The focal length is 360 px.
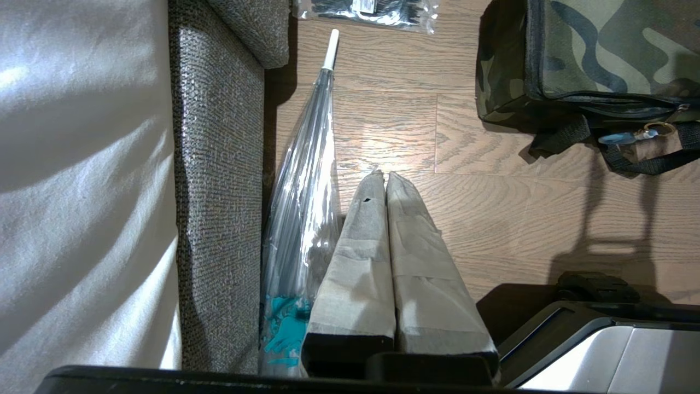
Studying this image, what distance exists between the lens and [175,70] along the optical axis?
0.272 metres

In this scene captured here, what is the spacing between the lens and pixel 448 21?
58.1 centimetres

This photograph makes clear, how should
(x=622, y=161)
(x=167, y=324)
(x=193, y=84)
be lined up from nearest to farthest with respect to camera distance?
1. (x=167, y=324)
2. (x=193, y=84)
3. (x=622, y=161)

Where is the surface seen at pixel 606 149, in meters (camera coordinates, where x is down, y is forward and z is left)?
(-0.087, 0.561, -0.413)

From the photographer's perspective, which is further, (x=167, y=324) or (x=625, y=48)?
(x=625, y=48)

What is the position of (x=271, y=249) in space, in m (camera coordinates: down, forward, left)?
(0.068, 0.531, 0.116)

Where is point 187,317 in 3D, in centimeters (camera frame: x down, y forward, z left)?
(9.2, 28.8, 13.1)

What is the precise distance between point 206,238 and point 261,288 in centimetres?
24.1

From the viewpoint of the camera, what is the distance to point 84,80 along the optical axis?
17.3 centimetres

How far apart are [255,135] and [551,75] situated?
1.168 ft

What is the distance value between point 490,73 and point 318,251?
14.42 inches

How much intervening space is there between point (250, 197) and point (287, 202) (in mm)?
115

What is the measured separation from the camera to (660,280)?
22.64 inches

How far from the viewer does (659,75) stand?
1.325ft

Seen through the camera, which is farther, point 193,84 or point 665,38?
point 665,38

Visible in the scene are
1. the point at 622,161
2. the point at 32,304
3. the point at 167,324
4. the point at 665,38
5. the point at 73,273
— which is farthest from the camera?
the point at 622,161

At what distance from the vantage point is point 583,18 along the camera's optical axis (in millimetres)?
401

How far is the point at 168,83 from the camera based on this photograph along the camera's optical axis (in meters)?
0.262

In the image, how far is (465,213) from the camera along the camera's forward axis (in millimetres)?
585

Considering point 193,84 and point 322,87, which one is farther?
point 322,87

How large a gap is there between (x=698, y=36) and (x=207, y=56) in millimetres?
534

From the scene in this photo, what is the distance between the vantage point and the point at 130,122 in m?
0.210

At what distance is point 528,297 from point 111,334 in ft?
1.926
